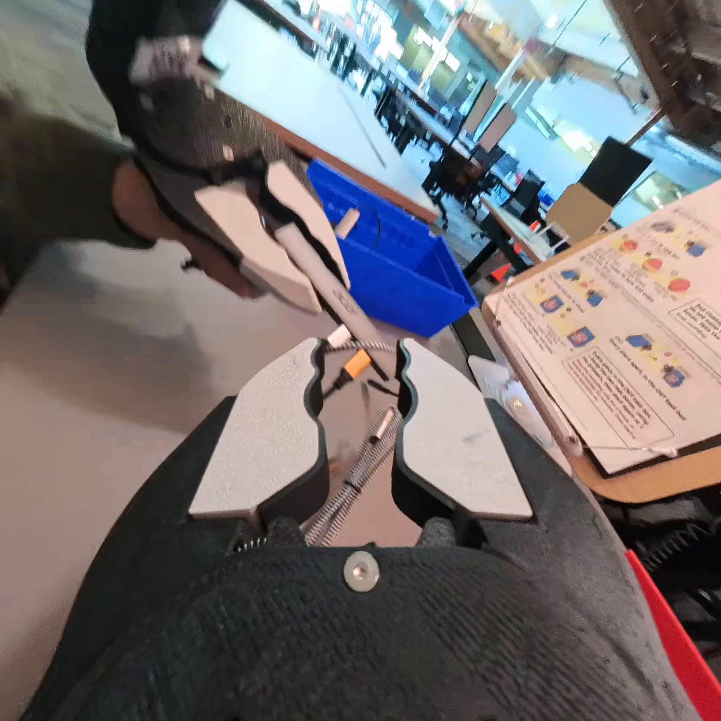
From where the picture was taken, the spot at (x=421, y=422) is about 84 millimetres away.
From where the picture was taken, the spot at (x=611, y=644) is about 46 millimetres away.
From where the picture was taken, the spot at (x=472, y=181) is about 3452 millimetres away.
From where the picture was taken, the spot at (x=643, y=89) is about 4914 millimetres away.
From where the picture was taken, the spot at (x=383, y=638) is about 43 millimetres away.
